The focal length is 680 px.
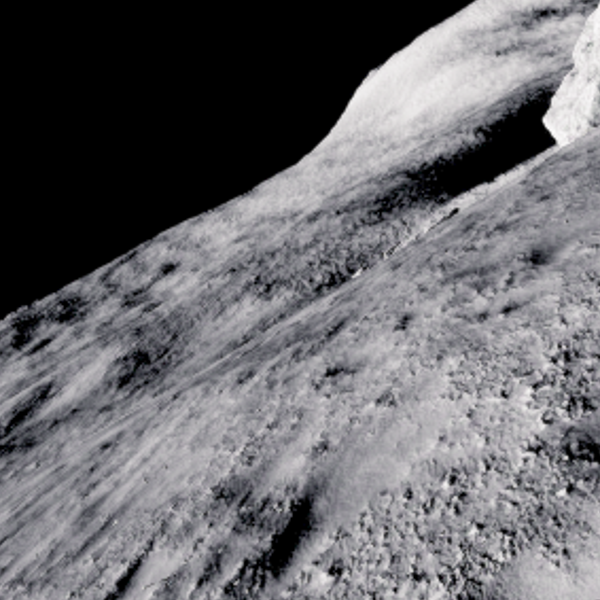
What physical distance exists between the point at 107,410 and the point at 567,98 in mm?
57407

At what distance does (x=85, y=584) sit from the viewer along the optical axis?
7.08 m

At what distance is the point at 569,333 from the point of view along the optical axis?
16.4 feet

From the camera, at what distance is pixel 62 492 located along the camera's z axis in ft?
42.1

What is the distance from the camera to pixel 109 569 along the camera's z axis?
7.05m

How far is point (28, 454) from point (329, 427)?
239 feet

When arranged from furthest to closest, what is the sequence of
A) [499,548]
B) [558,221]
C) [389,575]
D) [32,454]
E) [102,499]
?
[32,454], [102,499], [558,221], [389,575], [499,548]

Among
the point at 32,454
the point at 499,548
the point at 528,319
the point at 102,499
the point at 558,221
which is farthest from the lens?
the point at 32,454

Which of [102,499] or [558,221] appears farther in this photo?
[102,499]

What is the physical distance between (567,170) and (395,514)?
996 cm

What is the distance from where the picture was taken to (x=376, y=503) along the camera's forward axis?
15.3ft

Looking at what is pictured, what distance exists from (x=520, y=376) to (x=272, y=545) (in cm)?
210

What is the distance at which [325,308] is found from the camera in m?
17.5

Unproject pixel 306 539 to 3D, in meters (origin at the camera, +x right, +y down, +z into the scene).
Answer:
(0.09, 1.55, 4.87)

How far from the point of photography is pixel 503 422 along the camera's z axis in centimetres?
445

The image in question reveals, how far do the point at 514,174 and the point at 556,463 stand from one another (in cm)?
7104

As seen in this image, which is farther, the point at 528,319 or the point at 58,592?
the point at 58,592

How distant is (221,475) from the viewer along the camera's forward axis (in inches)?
298

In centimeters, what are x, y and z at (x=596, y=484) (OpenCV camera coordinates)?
(144, 88, 326)

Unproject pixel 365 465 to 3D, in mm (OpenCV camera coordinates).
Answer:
(534, 1203, 5338)

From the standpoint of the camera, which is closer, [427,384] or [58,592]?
[427,384]

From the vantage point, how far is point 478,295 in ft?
24.6

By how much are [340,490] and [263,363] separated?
7.05m
